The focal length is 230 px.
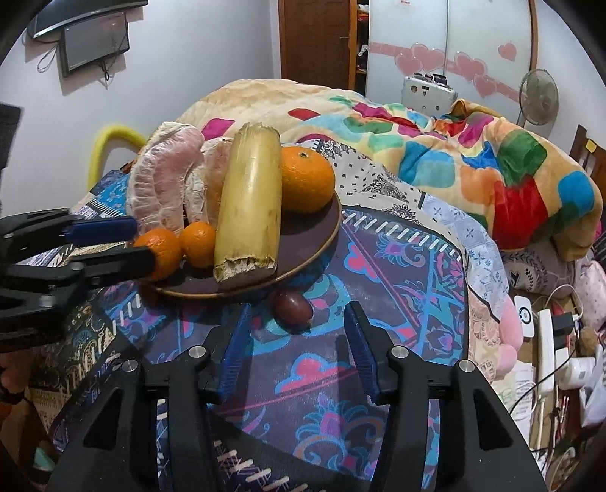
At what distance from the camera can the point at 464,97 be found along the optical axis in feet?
3.778

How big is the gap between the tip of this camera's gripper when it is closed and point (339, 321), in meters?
0.030

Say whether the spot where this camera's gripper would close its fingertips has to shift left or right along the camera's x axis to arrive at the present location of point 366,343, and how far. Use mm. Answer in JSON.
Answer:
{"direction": "right", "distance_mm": 26}

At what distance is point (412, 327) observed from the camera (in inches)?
5.20

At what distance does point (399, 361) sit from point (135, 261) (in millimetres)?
130

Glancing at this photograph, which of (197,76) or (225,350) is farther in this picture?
(197,76)

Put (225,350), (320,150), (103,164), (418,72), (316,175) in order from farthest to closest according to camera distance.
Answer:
(418,72), (103,164), (320,150), (316,175), (225,350)

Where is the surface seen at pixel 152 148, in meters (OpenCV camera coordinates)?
(-0.112, -0.080, 0.144)

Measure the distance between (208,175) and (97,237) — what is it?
101mm

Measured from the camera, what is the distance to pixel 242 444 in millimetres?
88

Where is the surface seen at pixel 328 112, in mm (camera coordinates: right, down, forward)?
(93, -399, 586)

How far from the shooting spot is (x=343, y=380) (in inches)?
4.48

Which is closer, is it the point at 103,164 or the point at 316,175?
the point at 316,175

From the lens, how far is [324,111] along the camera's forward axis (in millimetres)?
577

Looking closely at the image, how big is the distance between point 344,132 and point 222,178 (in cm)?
35.8

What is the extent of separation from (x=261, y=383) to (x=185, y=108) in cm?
178.8

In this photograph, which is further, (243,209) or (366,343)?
(243,209)

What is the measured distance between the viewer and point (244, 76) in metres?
1.738

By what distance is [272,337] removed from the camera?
13.5cm

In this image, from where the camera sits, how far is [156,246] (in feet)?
0.413

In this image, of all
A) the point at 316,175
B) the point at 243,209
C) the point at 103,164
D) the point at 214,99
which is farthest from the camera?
the point at 103,164

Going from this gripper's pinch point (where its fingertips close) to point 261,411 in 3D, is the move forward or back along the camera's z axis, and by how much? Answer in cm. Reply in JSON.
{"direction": "back", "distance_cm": 2.6}

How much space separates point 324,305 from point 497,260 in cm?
38.0

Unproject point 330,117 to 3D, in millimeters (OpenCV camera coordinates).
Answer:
(77, -298, 459)

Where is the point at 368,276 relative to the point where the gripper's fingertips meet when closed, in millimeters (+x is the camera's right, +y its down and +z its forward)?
(51, -18, 35)

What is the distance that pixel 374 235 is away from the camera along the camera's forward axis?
0.630 feet

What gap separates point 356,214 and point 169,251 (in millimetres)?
156
